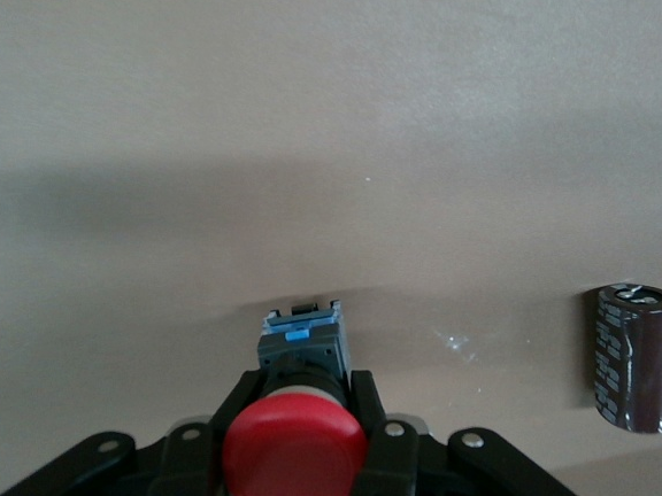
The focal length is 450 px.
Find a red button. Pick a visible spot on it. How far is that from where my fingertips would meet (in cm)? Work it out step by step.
Where the fingertips would meet: at (307, 395), depth ≈ 16.4 cm
Red button: at (294, 446), depth ≈ 11.3 cm
Ahead = object depth - fingertip depth = 11.3 - 16.4 = -5.1 cm
Right of the fingertips ≈ 0.0 cm
Down from the fingertips ≈ -0.7 cm
Straight-line distance = sqrt(ahead^2 + right^2 + down^2) = sqrt((-5.1)^2 + 0.0^2 + (-0.7)^2) = 5.1 cm
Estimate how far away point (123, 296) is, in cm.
19.3
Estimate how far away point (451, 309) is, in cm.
20.6
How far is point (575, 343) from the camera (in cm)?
21.6
